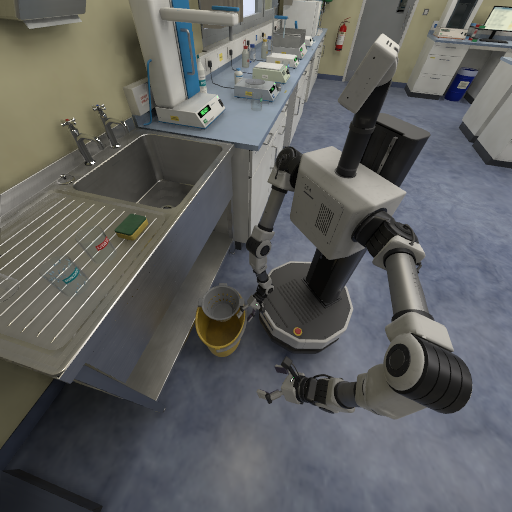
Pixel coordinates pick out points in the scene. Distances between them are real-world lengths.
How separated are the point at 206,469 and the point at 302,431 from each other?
19.40 inches

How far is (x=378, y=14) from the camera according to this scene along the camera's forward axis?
456.0cm

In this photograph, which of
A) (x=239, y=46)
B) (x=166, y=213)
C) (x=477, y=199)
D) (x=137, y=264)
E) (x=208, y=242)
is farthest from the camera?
(x=477, y=199)

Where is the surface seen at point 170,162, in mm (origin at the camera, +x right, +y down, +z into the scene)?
(-521, -570, 1398)

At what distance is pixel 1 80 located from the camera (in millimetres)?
761

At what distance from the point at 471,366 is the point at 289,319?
3.895 feet

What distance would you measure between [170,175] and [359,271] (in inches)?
61.86

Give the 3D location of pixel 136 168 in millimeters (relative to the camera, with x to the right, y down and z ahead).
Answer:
(-673, -493, 1292)

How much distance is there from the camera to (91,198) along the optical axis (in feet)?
3.00

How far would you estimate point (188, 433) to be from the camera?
45.64 inches

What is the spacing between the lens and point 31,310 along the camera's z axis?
611mm

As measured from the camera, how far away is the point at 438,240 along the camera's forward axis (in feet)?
6.93

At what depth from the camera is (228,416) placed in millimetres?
1210

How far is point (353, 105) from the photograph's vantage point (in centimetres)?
54.2

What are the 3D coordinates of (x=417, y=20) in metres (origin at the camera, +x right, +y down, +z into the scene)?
(3.158, -4.605, 4.487)

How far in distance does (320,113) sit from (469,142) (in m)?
2.33

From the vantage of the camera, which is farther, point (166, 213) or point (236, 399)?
point (236, 399)

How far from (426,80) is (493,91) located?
5.737 ft

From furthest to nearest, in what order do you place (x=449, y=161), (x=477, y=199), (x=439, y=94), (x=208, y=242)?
(x=439, y=94), (x=449, y=161), (x=477, y=199), (x=208, y=242)

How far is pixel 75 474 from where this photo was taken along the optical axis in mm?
1051

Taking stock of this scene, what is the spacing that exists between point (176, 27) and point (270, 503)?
230.3 cm

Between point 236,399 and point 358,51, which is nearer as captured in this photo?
point 236,399

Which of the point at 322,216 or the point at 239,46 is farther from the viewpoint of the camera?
the point at 239,46
